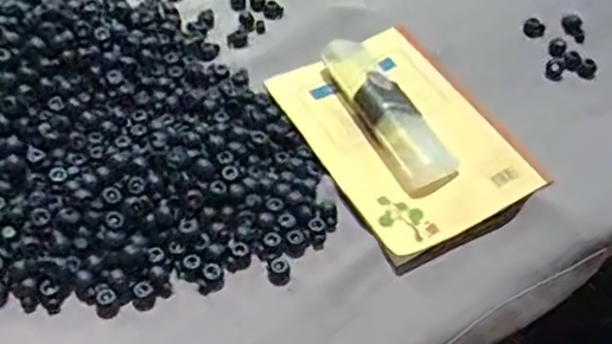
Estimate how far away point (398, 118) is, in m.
0.545
